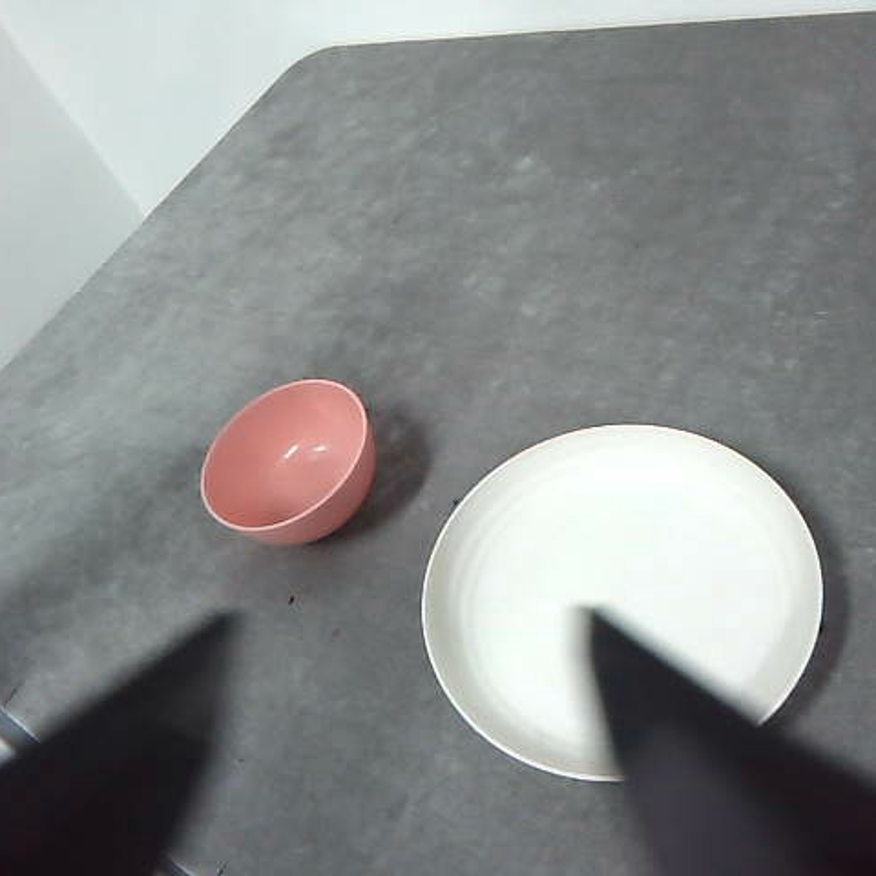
[request] Should you shift left or right to be lined up with the white plate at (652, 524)?
[reply] right
[request] How far forward of the tool tip is the white plate, along the tool axis (millimeters)?
[reply] 307
